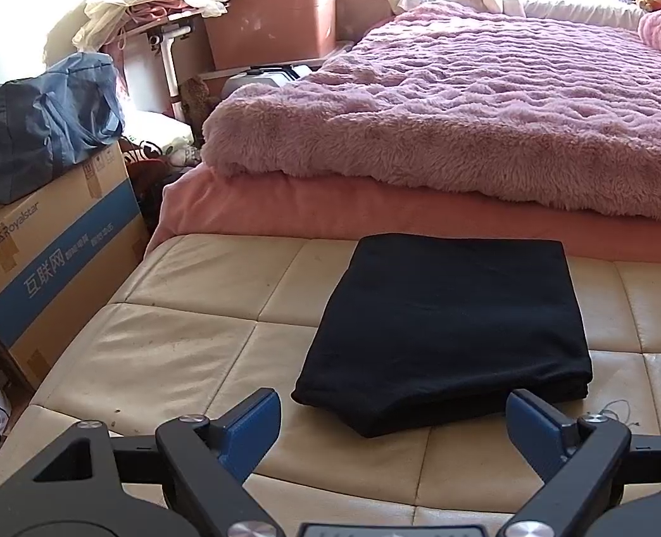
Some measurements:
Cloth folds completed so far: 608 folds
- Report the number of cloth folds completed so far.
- 608 folds
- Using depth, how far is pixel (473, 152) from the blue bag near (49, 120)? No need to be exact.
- 106 cm
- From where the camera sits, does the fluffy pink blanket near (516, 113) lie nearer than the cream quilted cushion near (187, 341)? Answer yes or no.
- no
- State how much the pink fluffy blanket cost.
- Can't tell from the photo.
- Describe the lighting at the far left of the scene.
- Bright light washes out the upper left corner.
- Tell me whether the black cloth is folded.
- Yes, the black cloth is folded.
